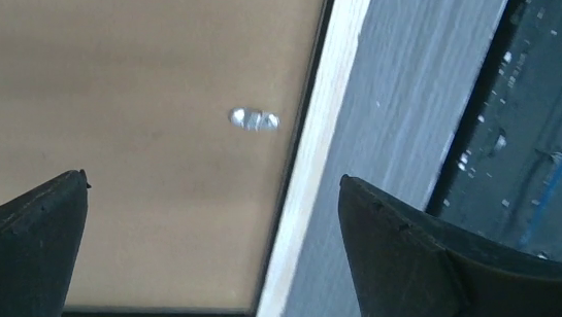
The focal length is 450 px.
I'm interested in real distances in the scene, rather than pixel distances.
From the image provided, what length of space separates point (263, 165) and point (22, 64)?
11.8 cm

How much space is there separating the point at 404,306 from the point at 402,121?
148 millimetres

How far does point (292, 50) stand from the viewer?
0.646 ft

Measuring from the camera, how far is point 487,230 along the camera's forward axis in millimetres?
288

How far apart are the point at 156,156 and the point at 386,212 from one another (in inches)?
4.89

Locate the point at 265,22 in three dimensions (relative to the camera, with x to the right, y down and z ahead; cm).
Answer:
(-0.7, -5.9, 18.9)

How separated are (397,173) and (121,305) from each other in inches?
6.61

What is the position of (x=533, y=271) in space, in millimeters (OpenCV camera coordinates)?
(39, 17, 76)

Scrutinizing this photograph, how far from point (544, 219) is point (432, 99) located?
0.391 ft

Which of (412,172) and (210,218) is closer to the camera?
(210,218)

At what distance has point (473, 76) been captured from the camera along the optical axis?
0.23 meters

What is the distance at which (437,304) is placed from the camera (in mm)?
89

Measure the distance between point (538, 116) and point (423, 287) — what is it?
19.8cm

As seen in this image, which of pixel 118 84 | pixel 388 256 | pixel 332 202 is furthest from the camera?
pixel 332 202

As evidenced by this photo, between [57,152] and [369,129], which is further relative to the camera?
[369,129]

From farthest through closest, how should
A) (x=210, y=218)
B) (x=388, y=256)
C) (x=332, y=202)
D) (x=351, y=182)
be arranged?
1. (x=332, y=202)
2. (x=210, y=218)
3. (x=351, y=182)
4. (x=388, y=256)

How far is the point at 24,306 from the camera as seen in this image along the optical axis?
9.6cm

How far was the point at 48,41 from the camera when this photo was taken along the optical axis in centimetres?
16.9

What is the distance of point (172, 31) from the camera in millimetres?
180

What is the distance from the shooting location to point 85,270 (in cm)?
22.5

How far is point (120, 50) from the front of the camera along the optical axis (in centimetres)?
17.8

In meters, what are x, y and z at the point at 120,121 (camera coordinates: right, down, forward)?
(-0.072, -0.016, 0.192)

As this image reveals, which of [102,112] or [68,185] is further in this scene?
[102,112]
